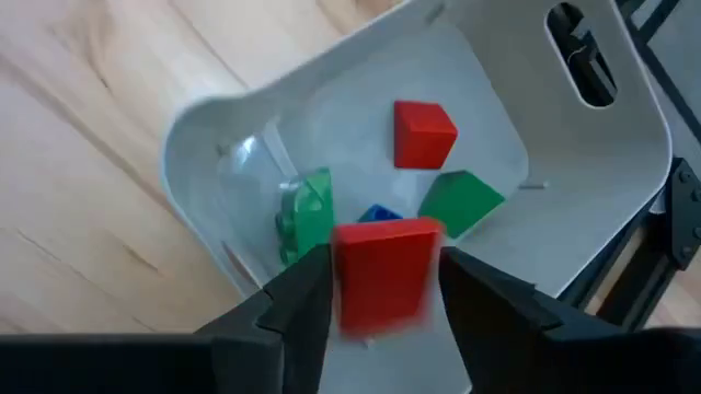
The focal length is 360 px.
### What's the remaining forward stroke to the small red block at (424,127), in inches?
4.0 inches

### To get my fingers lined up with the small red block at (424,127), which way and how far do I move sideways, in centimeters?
2.7 centimeters right

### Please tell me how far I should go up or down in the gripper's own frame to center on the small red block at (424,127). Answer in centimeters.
2.4 centimeters up

